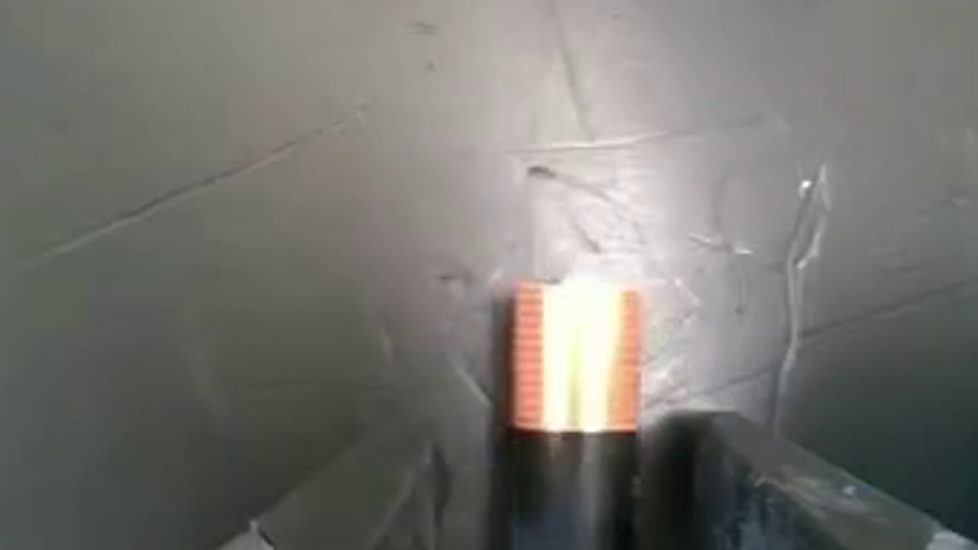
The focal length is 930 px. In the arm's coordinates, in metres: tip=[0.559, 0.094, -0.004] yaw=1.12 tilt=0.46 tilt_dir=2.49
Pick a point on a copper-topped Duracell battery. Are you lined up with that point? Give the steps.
Copper-topped Duracell battery: pixel (576, 318)
Where the gripper would land: (551, 454)
Offset right in the picture ~ 0.000 m
Offset up in the picture ~ 0.014 m
Picture right, in the arm's axes = (cos(yaw), sin(yaw)) = (cos(1.12), sin(1.12)) = (0.436, 0.900)
Picture up, in the arm's axes = (-sin(yaw), cos(yaw)) = (-0.900, 0.436)
Move = offset right * picture right + offset up * picture up = 0.000 * (0.436, 0.900) + 0.014 * (-0.900, 0.436) = (-0.013, 0.006) m
Goal = tip + move = (0.559, 0.094) + (-0.013, 0.006) = (0.546, 0.100) m
Length of the move = sqrt((-0.013)**2 + 0.006**2) = 0.014 m
Lined up (within 0.02 m)? 0.014 < 0.02, so yes
